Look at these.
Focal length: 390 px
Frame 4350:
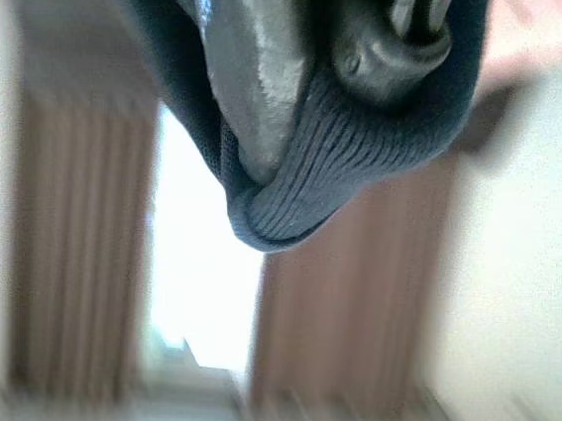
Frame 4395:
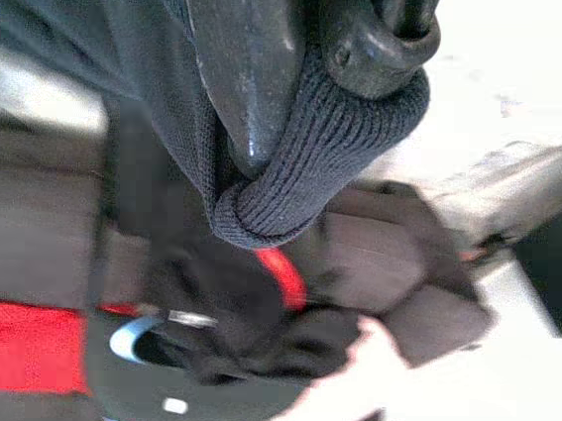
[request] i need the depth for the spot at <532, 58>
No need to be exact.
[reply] It's about 102 cm away.
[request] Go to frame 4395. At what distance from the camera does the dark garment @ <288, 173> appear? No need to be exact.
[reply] Somewhere near 7 cm.
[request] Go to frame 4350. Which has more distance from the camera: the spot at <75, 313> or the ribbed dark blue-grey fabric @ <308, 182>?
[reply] The spot at <75, 313> sits farther back.
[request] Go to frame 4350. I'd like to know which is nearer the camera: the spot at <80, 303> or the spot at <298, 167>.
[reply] The spot at <298, 167> is closest.
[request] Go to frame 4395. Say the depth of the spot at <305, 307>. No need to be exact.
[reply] Its depth is about 42 cm.
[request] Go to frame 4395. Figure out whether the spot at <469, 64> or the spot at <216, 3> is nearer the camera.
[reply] The spot at <216, 3> is the nearer one.
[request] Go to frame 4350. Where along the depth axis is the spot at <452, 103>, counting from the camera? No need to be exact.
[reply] The depth is 7 cm.
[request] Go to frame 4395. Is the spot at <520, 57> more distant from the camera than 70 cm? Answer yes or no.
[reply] Yes
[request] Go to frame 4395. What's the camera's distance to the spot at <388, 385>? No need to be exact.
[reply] It's about 102 cm away.
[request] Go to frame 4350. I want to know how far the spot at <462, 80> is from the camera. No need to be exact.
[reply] I'd say 7 cm.
